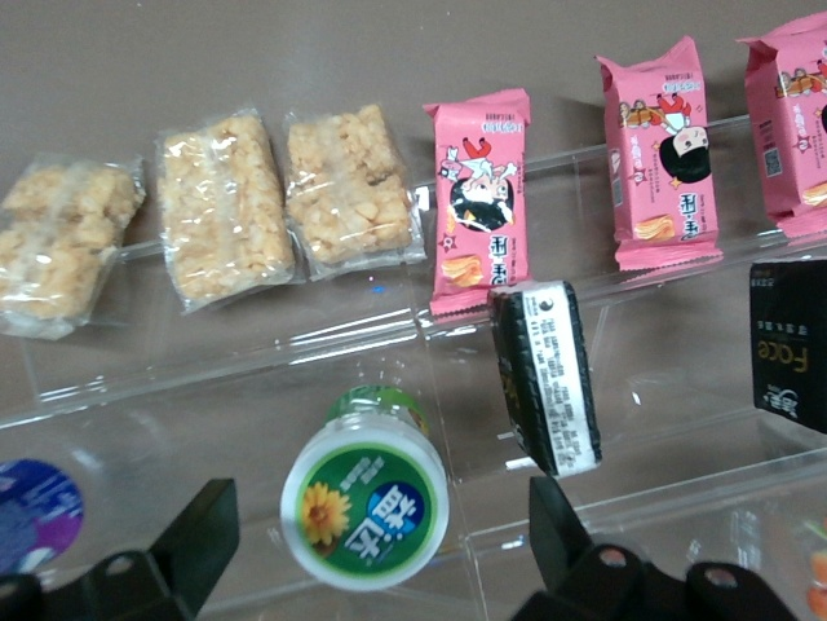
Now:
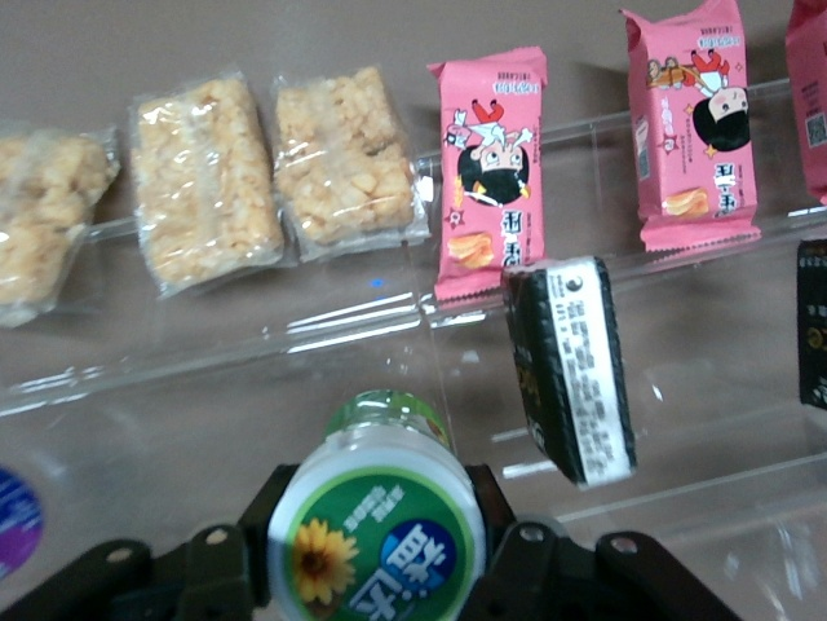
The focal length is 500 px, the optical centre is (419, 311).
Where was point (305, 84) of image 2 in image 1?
[314, 120]
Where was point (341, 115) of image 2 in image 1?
[346, 149]
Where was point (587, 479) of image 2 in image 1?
[558, 470]
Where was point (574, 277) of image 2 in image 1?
[546, 298]
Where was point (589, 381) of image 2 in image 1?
[560, 386]
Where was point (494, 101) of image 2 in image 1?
[482, 139]
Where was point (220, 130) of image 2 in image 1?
[238, 162]
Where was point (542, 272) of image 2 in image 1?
[518, 294]
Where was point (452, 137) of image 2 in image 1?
[446, 171]
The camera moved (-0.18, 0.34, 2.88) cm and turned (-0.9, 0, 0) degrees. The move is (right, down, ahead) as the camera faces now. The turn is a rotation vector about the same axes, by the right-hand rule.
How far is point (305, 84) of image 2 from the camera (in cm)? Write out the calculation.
Match in image 1: (314, 120)
Lens distortion: small
With the camera's turn undone = (314, 120) rotated by (0.9, 0, 0) degrees = (313, 111)
Disparity in y = 111 − 84 = 27 px
Pixels from centre = 111 − 311 = -200 px
Depth = (focal length × move down − pixels from centre × move ahead) / disparity = (500 × 0.34 − (-200) × 2.88) / 27 = (170 − (-576)) / 27 = 746 / 27 = 27.6 cm
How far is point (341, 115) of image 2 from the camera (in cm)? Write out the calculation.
Match in image 1: (346, 149)
Lens distortion: small
With the camera's turn undone = (346, 149) rotated by (0.9, 0, 0) degrees = (346, 140)
Disparity in y = 140 − 115 = 25 px
Pixels from centre = 140 − 311 = -171 px
Depth = (focal length × move down − pixels from centre × move ahead) / disparity = (500 × 0.34 − (-171) × 2.88) / 25 = (170 − (-492.48)) / 25 = 662.48 / 25 = 26.5 cm
